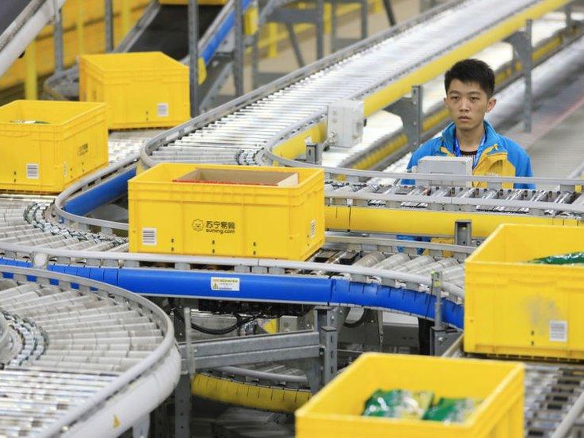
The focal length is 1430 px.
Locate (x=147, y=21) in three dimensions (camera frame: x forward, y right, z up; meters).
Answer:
(14.95, -1.50, 2.06)

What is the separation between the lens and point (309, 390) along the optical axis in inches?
309

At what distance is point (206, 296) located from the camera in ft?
22.1

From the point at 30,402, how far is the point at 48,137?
3.47 metres

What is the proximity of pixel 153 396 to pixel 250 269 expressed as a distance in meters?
1.55

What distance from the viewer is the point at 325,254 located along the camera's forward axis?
23.1 ft

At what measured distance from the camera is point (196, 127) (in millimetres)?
10091

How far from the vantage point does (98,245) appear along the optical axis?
23.7 feet

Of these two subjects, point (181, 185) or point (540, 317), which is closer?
point (540, 317)

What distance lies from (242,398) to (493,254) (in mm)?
2729

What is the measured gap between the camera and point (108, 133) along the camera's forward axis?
10268 mm

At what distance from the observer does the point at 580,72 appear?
1695cm

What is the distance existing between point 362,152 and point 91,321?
17.4 ft

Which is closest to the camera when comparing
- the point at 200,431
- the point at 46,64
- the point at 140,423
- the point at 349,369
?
the point at 349,369

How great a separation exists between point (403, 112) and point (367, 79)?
570mm

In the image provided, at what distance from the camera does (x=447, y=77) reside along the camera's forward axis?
7332 millimetres

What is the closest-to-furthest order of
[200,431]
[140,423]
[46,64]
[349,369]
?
[349,369]
[140,423]
[200,431]
[46,64]

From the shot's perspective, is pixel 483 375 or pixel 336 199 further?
pixel 336 199

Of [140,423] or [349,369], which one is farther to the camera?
[140,423]

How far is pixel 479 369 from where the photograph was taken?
4.25 metres

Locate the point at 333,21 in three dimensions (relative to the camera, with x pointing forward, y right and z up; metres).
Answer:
(18.58, 0.53, 2.56)

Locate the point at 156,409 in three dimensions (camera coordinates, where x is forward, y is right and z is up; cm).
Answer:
(755, -71, -101)

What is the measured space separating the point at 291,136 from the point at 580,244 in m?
4.15
